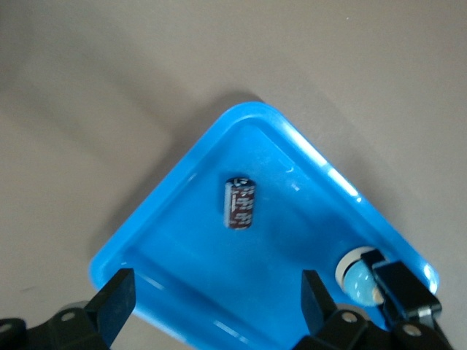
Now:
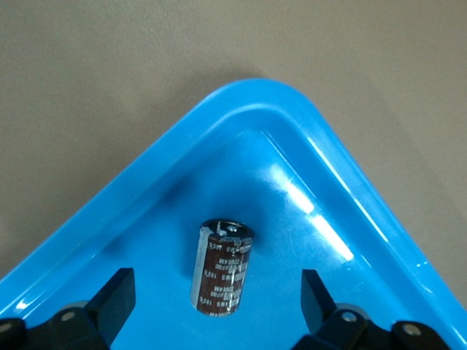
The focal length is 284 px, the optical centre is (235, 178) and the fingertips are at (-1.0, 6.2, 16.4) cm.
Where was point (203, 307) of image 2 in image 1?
[231, 225]
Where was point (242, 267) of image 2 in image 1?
[251, 201]
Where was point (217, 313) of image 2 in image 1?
[239, 228]
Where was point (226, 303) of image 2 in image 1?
[244, 222]
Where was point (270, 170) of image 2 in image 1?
[261, 146]
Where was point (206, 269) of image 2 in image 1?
[231, 205]
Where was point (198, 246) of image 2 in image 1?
[225, 193]
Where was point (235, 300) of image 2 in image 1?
[248, 220]
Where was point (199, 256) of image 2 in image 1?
[226, 198]
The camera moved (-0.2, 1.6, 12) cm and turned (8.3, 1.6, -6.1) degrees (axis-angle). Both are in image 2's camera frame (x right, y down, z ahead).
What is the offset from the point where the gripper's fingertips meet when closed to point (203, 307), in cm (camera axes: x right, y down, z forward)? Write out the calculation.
Match in image 1: (231, 225)
Lens distortion: small
With the camera's turn undone = (231, 225) rotated by (-8.3, -1.6, 6.1) degrees = (215, 267)
Parallax in y = 267 - 307 = -40 px
Pixels from centre = 267 - 178 = 89 px
Depth = (focal length * move down - pixels from centre * move ahead) / parallax = (284 * 1.6 - 89 * 12) / (-40) = (454.4 - 1068) / (-40) = -613.6 / (-40) = 15.3 cm
Right of the camera = (x - centre x) * depth / focal length = (203 - 235) * 15.3 / 284 = -1.7 cm
Down from the camera = (y - centre y) * depth / focal length = (307 - 178) * 15.3 / 284 = 6.9 cm
From the fingertips = (right, down, depth) - fingertips = (-1.7, 6.9, 15.3) - (-1.0, 6.2, 16.4) = (-0.7, 0.7, -1.1) cm
Would closing now pinch that exact spot? yes
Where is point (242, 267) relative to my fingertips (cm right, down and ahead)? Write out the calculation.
Match in image 1: (251, 201)
Lens distortion: small
With the camera's turn undone = (251, 201) rotated by (-8.3, -1.6, 6.1) degrees = (239, 244)
Parallax in y = 244 - 267 = -23 px
Pixels from centre = 244 - 178 = 66 px
Depth = (focal length * move down - pixels from centre * move ahead) / parallax = (284 * 1.6 - 66 * 12) / (-23) = (454.4 - 792) / (-23) = -337.6 / (-23) = 14.7 cm
Right of the camera = (x - centre x) * depth / focal length = (242 - 235) * 14.7 / 284 = 0.4 cm
Down from the camera = (y - centre y) * depth / focal length = (267 - 178) * 14.7 / 284 = 4.6 cm
From the fingertips = (right, down, depth) - fingertips = (0.4, 4.6, 14.7) - (-1.0, 6.2, 16.4) = (1.4, -1.6, -1.7) cm
Would closing now pinch that exact spot? maybe
